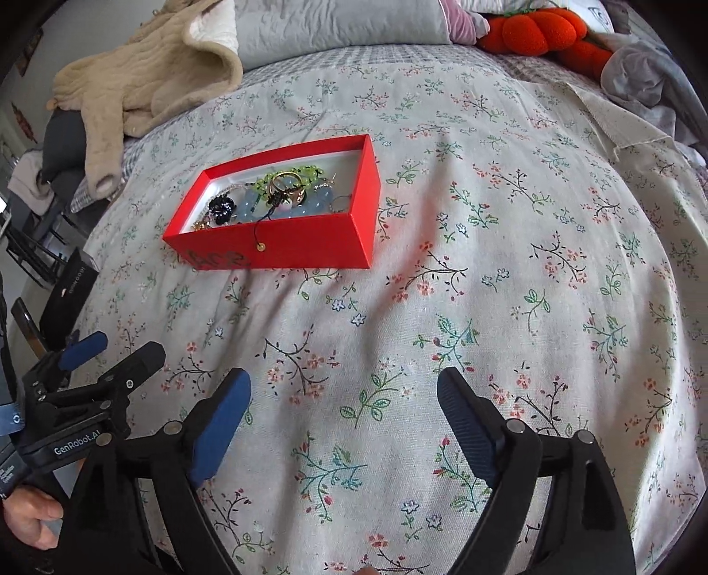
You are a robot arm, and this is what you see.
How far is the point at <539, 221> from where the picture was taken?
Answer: The point at <539, 221> sits 182 mm from the camera.
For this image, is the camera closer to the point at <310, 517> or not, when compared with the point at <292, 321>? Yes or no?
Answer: yes
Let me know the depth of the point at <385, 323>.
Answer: The point at <385, 323> appears at a camera distance of 174 mm.
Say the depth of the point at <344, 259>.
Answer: The distance from the camera to the point at <344, 259> is 193 mm.
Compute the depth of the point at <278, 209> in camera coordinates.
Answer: The depth of the point at <278, 209> is 178 mm.
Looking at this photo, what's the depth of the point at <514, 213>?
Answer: From the viewpoint of this photo, the point at <514, 213> is 191 mm away.
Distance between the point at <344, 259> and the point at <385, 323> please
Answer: From the point at <344, 259> to the point at <385, 323> it is 54 mm.
